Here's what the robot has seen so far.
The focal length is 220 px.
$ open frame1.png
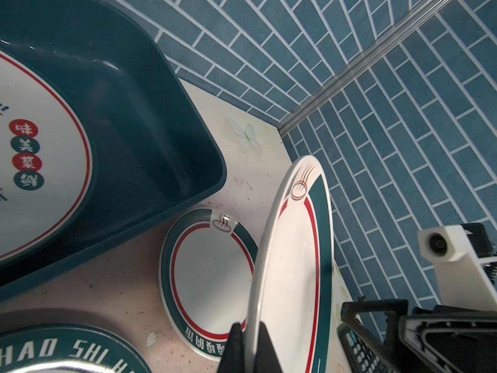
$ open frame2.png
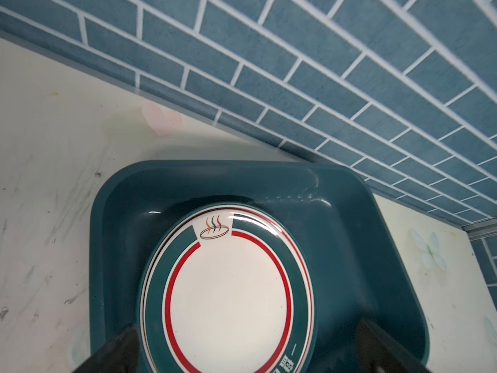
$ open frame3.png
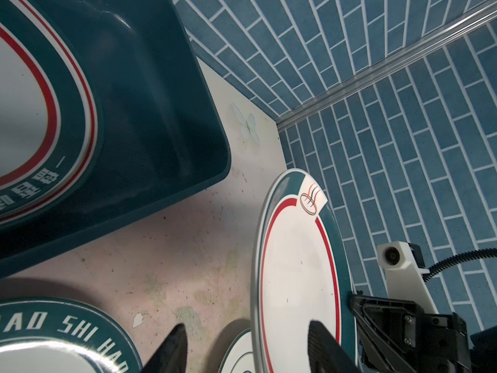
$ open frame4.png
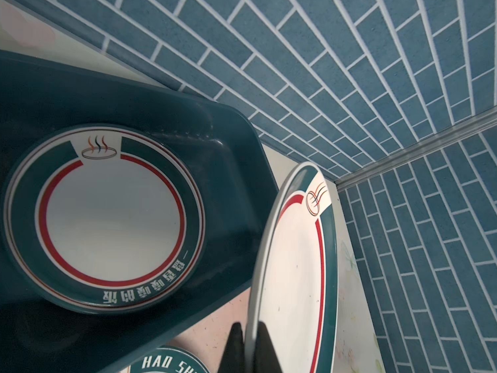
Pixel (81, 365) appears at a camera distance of 155mm.
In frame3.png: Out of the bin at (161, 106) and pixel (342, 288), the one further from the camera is the bin at (161, 106).
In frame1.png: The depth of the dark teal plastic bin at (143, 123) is 324mm.
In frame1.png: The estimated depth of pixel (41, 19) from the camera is 245mm.
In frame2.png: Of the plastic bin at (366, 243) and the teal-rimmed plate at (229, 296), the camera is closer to the teal-rimmed plate.
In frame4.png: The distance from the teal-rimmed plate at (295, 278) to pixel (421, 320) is 683mm.
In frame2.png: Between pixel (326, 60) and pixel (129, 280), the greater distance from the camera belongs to pixel (326, 60).
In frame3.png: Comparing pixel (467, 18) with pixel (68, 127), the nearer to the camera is pixel (68, 127).
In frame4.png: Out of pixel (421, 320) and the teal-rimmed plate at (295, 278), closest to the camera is the teal-rimmed plate at (295, 278).
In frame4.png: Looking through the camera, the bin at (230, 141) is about 417mm away.
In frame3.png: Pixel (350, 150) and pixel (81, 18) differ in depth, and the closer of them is pixel (81, 18).
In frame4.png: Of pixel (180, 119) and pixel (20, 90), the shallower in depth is pixel (20, 90).
